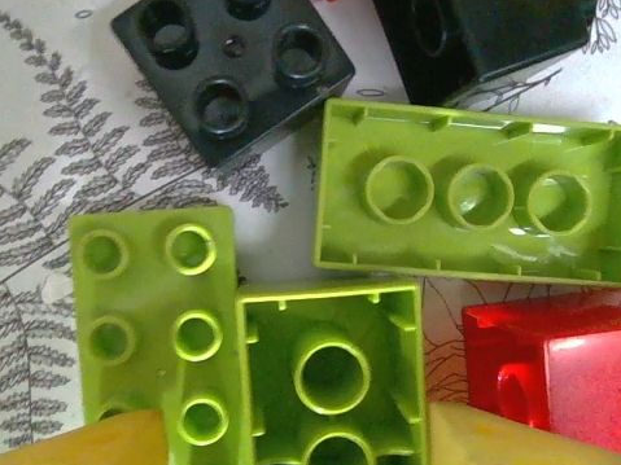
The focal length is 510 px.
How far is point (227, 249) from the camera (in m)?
0.098
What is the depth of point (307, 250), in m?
0.108
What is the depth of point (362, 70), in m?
0.107
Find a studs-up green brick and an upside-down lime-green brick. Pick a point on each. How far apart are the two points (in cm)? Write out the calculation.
Studs-up green brick: pixel (157, 350), depth: about 9.5 cm
Upside-down lime-green brick: pixel (333, 428), depth: about 8.7 cm
Offset across the image: about 3.5 cm
Depth offset = 9.5 - 8.7 = 0.8 cm
Straight-line distance = sqrt(offset across the image^2 + depth offset^2) = sqrt(3.5^2 + 0.8^2) = 3.6 cm
